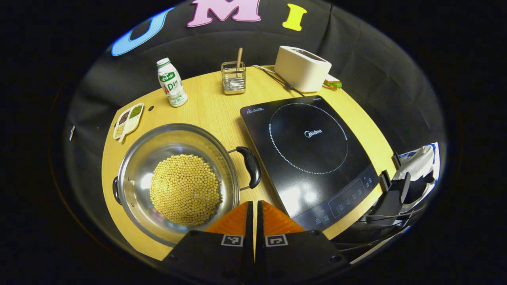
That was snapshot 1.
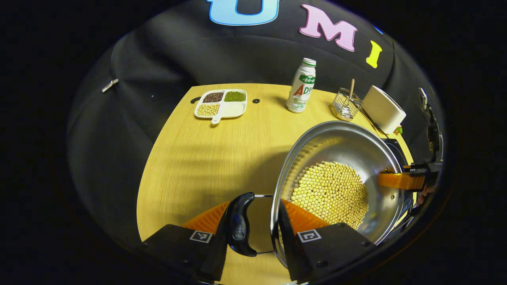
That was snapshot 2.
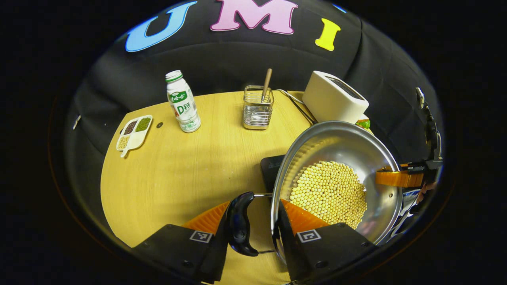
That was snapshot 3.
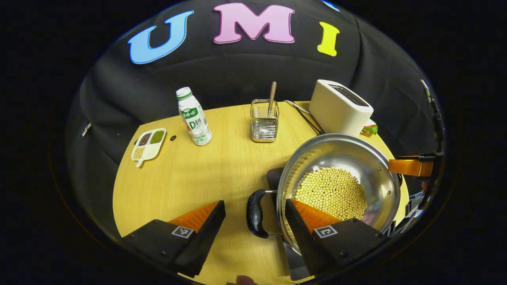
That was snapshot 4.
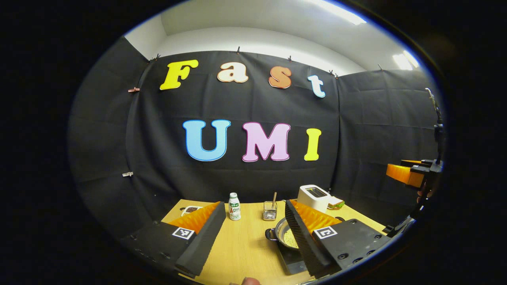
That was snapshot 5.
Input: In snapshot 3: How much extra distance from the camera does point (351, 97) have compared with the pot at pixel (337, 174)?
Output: around 4.5 centimetres
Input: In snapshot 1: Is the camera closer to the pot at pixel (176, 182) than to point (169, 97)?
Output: yes
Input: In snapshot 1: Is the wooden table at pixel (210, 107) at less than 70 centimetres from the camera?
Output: yes
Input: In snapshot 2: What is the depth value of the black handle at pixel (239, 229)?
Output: around 8.6 centimetres
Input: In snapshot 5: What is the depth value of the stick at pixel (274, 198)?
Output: around 67.9 centimetres
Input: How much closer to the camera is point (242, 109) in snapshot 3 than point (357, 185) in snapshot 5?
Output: 38.8 centimetres
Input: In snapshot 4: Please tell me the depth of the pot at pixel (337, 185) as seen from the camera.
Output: around 21.5 centimetres
